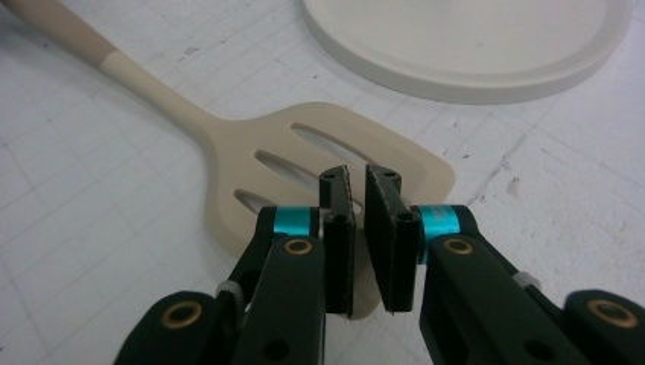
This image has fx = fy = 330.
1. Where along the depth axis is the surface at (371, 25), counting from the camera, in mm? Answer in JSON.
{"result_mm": 198}
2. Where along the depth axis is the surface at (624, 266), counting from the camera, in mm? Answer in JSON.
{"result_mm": 133}
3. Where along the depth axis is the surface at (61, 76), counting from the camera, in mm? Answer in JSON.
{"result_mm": 201}
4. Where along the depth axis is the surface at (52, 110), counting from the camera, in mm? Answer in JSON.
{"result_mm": 187}
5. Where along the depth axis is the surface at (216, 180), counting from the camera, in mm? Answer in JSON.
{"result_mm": 149}
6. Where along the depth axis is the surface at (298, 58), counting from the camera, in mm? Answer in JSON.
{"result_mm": 201}
